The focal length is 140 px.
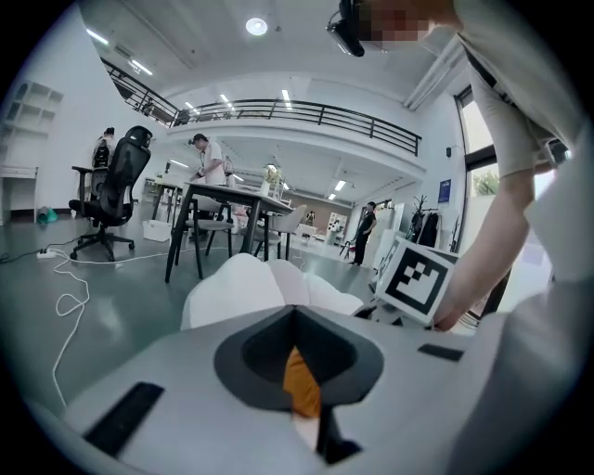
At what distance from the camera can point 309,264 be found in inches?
85.12

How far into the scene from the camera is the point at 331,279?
1.751 metres

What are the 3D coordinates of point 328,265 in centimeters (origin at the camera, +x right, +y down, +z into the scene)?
(56.0, 49.7, 239.3)

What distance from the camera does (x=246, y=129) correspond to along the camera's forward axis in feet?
9.194

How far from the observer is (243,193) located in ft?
2.232

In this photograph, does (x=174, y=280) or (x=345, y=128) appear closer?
(x=174, y=280)

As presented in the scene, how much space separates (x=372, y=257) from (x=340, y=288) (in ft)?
8.161

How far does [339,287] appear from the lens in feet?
5.075

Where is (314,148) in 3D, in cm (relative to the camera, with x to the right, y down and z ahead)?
(41.6, -203.6, 289.4)

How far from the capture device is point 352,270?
8.015ft

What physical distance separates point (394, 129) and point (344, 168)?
5.857 feet

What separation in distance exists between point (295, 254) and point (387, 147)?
301.0cm

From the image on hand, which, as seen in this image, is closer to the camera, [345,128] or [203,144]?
[203,144]

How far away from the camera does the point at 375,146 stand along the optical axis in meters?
2.447

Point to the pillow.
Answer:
[303,380]

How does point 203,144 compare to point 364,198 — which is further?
point 364,198

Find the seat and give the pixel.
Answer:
[242, 287]

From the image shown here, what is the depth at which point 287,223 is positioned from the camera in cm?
115.0

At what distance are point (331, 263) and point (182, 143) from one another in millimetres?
5838
